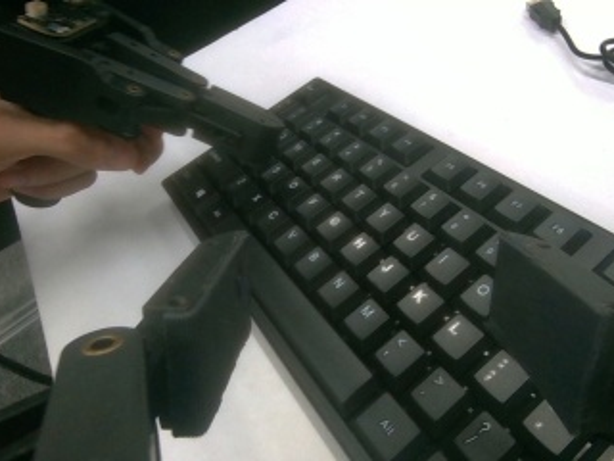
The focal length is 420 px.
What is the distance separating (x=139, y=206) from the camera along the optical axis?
28.3 centimetres

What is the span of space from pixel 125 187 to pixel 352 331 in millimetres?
214

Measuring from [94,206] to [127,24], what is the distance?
133 mm

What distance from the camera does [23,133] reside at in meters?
0.194

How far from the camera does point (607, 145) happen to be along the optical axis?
20.3 centimetres

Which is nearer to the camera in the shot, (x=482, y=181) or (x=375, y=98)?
(x=482, y=181)

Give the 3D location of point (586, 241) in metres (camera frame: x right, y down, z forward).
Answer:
(0.108, 0.004, 0.154)

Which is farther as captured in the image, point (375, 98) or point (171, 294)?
point (375, 98)

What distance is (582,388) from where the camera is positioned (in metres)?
0.067

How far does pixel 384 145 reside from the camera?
0.221m

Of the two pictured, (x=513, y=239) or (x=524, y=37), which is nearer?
(x=513, y=239)

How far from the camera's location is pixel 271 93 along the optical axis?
1.072 ft

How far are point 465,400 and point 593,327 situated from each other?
79mm

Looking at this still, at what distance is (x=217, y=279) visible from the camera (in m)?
0.080

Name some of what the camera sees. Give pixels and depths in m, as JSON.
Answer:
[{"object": "bench", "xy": [463, 87], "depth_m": 0.266}]

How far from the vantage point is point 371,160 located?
21.2cm

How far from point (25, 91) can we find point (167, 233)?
104 mm

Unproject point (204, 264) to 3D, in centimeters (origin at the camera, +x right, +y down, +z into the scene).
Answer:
(-2.1, 0.7, 8.5)
